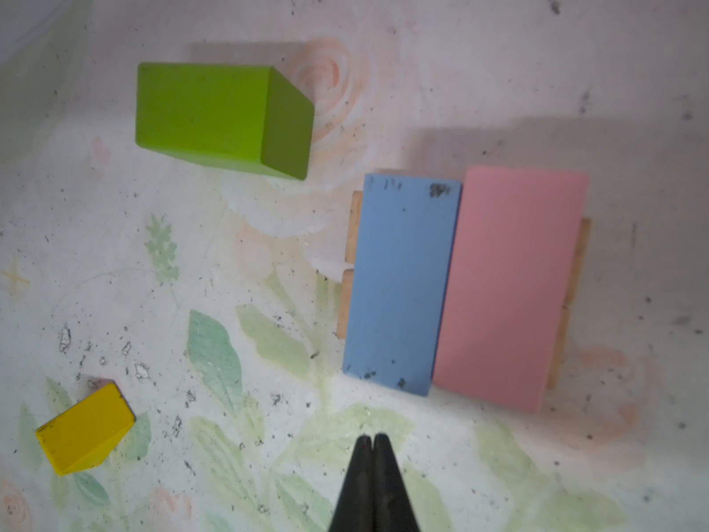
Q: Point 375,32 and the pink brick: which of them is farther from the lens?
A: Point 375,32, I'd say.
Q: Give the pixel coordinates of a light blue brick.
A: 401,284
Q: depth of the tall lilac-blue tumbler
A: There isn't a tall lilac-blue tumbler in this view.
